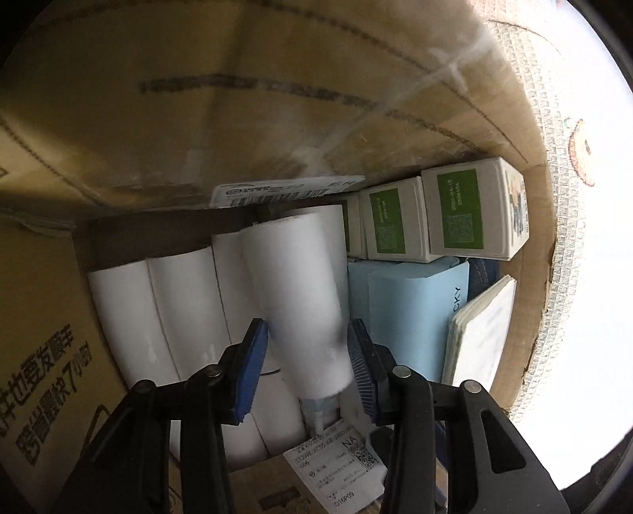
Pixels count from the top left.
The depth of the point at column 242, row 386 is 6.9 cm.
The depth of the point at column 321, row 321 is 10.5 cm.
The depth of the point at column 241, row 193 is 9.7 cm.
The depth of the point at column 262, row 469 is 13.4 cm.
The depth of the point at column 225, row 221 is 13.7 cm.
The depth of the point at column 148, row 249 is 11.5 cm.
